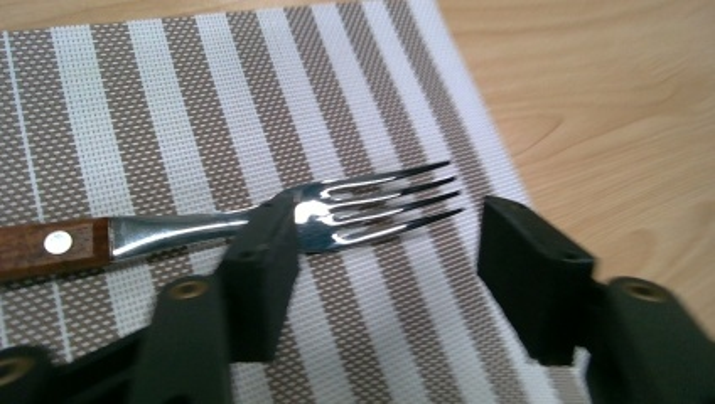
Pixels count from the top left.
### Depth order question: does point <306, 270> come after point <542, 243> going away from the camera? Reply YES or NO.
YES

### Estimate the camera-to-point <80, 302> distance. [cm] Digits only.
10.4

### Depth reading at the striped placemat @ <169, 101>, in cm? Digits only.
12.5

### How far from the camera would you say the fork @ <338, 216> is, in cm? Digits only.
12.6

